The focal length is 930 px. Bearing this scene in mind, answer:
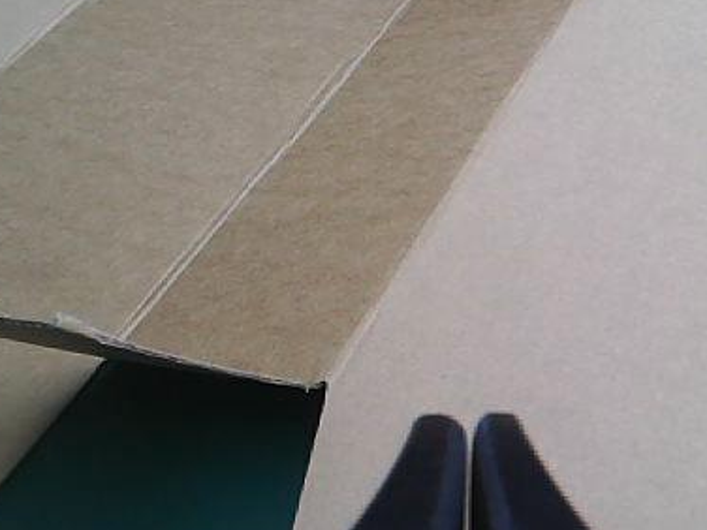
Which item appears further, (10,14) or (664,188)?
(10,14)

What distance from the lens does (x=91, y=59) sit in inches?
18.81

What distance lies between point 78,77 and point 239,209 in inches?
5.41

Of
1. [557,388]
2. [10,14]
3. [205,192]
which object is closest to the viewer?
[557,388]

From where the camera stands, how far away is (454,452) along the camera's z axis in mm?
105

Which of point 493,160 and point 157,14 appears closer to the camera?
point 493,160

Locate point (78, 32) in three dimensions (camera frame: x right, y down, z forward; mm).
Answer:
(-141, -120, 495)

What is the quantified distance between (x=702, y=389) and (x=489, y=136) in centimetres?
14.6

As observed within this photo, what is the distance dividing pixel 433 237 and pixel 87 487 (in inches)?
5.82

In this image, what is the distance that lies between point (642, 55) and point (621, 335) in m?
0.16

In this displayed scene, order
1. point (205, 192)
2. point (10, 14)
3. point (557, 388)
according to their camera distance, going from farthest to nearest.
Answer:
point (10, 14)
point (205, 192)
point (557, 388)

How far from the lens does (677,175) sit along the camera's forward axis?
0.36 m

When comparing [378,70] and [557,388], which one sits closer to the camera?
[557,388]

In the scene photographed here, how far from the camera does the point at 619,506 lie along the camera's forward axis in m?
0.27

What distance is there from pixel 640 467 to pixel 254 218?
0.18 meters

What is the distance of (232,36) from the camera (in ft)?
1.55

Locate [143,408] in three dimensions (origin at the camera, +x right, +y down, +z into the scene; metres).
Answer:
(-0.071, 0.049, 0.332)

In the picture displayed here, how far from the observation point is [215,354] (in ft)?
1.10

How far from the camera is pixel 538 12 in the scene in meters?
0.44

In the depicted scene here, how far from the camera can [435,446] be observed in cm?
10.7

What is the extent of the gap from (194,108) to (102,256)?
93 mm

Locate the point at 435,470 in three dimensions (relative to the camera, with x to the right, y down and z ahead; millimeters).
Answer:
(9, 22, 101)

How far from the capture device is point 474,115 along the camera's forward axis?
39.9 centimetres
